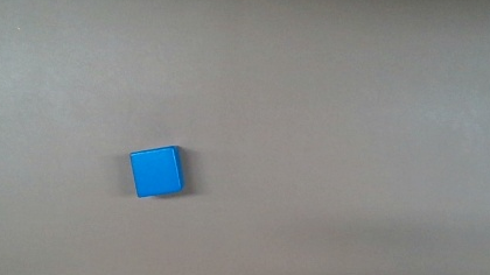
Q: Would the small matte blue cube near (158, 167) make it through a 10cm-wide passage? True or false?
A: True.
